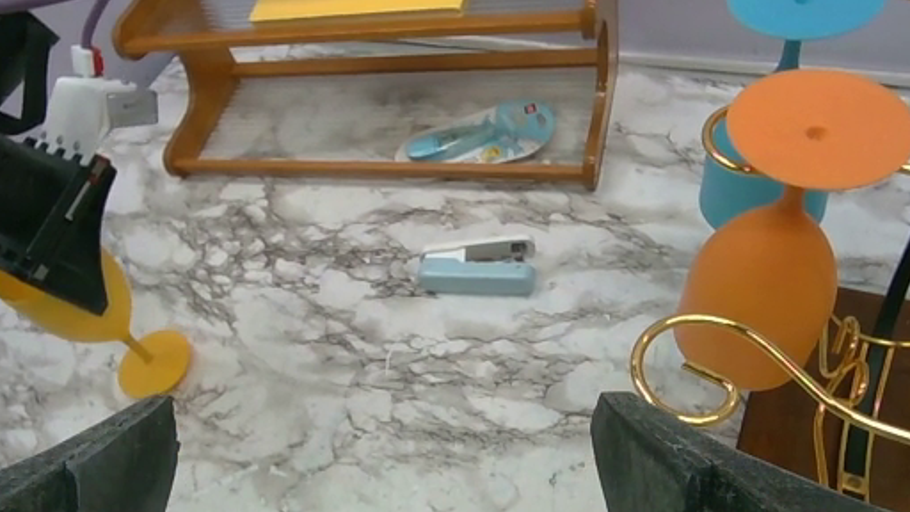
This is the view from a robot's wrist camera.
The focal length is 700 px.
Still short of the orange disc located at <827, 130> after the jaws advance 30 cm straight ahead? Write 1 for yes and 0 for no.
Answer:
0
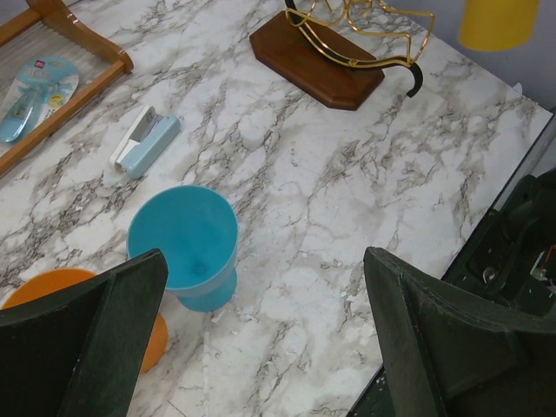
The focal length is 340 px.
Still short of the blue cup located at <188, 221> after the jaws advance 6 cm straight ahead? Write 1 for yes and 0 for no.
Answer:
1
